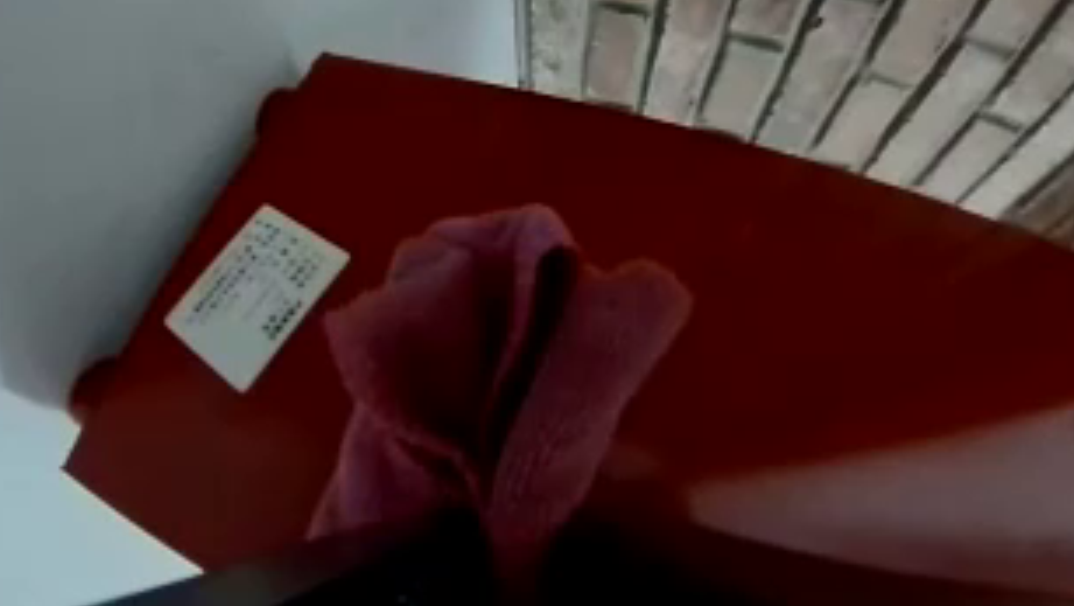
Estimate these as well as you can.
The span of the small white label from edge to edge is 5 cm.
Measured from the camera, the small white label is 15 cm away.
